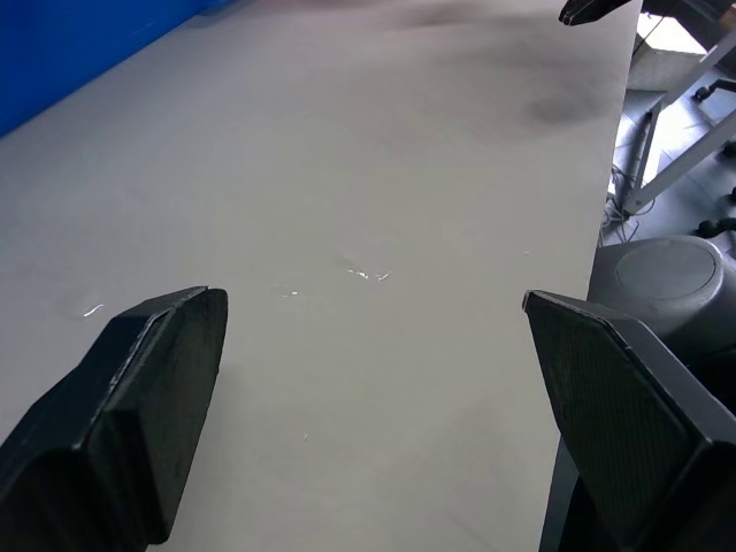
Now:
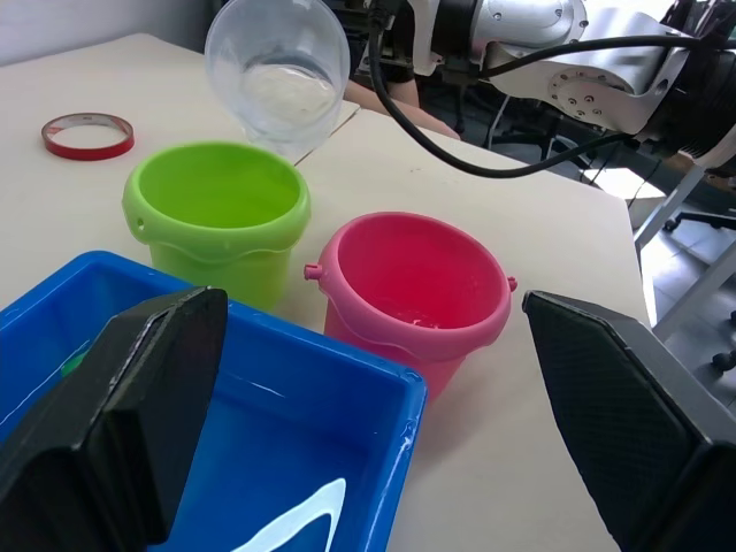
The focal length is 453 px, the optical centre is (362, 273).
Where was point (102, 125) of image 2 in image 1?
out of view
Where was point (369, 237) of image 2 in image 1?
out of view
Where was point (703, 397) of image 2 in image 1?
on the gripper
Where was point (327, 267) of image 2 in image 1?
out of view
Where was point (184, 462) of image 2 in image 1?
on the gripper
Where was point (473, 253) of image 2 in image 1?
out of view
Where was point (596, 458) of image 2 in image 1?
on the gripper
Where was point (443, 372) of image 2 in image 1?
out of view
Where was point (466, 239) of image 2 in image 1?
out of view
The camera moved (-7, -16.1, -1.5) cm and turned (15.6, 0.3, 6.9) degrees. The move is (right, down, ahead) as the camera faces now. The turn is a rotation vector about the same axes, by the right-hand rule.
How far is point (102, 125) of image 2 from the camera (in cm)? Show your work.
Match in image 1: out of view, so can't triangulate
Depth ≈ 54.6 cm
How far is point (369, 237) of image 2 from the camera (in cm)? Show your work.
Match in image 1: out of view, so can't triangulate
Depth ≈ 30.7 cm
